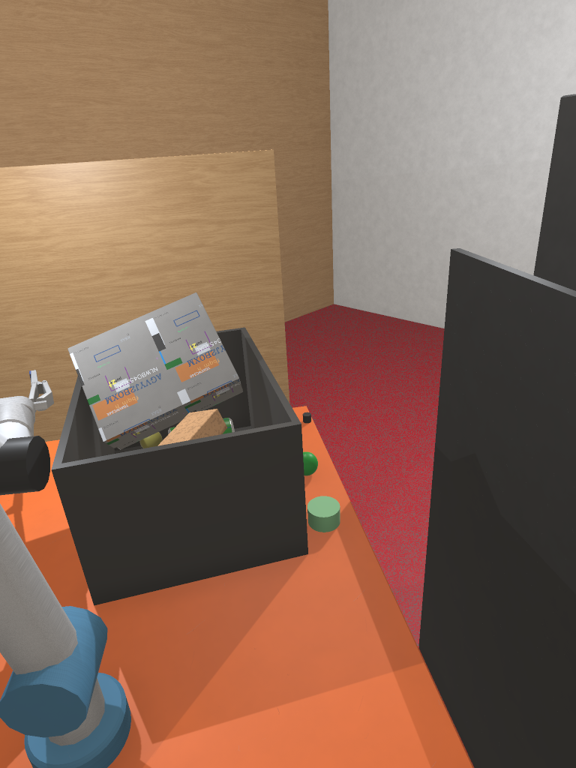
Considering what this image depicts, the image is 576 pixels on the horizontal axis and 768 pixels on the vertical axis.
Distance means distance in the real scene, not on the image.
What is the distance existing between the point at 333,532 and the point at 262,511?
5.93 inches

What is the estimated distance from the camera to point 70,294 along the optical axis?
1260 mm

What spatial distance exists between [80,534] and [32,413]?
0.22 metres

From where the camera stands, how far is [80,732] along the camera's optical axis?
485mm

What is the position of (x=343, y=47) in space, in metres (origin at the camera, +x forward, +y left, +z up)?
(3.973, -0.439, 2.642)

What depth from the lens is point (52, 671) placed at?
17.36 inches

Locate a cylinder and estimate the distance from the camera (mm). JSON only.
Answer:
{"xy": [323, 514], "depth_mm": 772}

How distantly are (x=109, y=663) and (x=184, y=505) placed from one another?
7.81 inches

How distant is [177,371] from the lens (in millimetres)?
792

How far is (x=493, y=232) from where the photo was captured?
3634 mm

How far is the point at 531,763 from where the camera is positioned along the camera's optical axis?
1.01m

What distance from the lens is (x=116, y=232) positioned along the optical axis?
4.001 feet

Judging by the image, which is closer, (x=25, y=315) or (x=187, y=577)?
(x=187, y=577)

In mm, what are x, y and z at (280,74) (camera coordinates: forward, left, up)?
(3814, 54, 2332)

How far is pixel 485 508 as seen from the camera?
3.491 feet

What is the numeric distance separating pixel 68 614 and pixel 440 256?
3.97m

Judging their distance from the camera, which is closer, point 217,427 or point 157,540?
point 157,540

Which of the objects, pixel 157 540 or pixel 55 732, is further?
pixel 157 540
